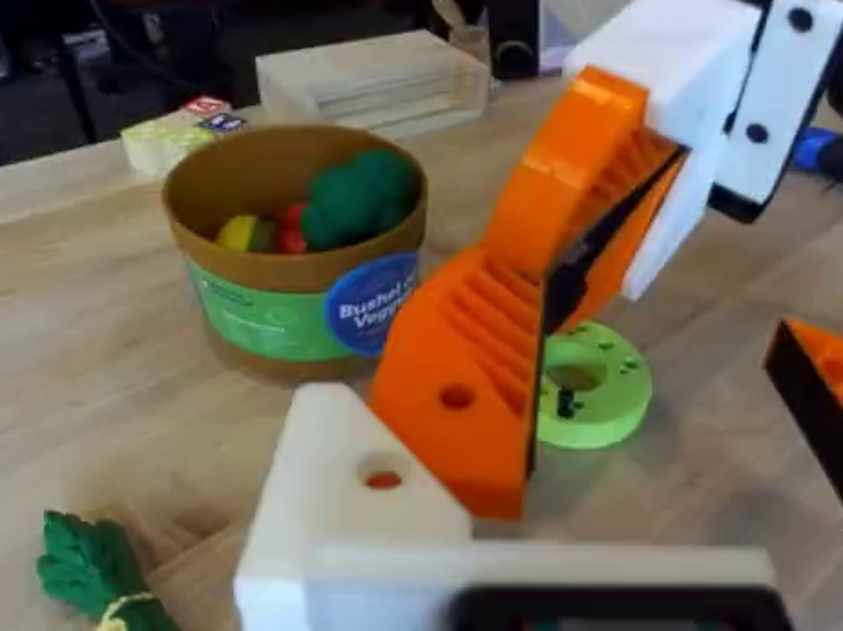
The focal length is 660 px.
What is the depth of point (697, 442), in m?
0.371
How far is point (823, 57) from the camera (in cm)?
19.4
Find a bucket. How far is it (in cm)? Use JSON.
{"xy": [298, 309], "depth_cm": 33.6}
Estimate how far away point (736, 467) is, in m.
0.360
